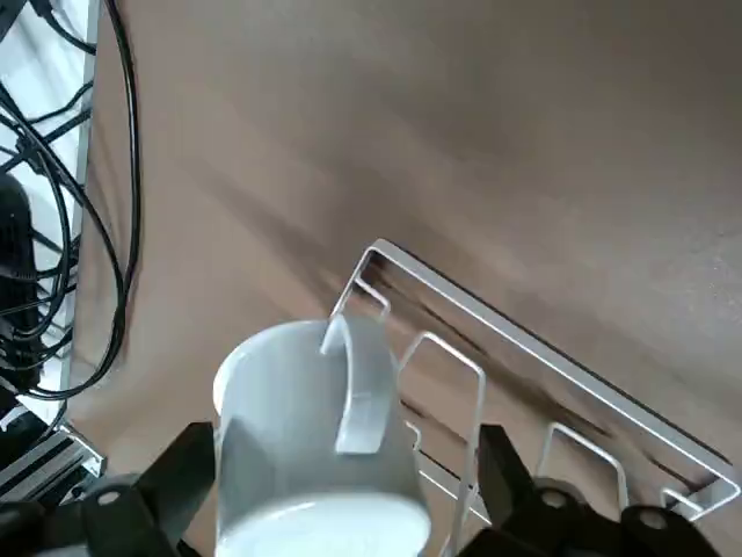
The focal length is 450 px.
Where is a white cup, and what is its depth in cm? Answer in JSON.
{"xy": [320, 446], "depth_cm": 12.3}
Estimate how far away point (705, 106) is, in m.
0.174
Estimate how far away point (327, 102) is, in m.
0.236
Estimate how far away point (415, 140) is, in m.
0.225
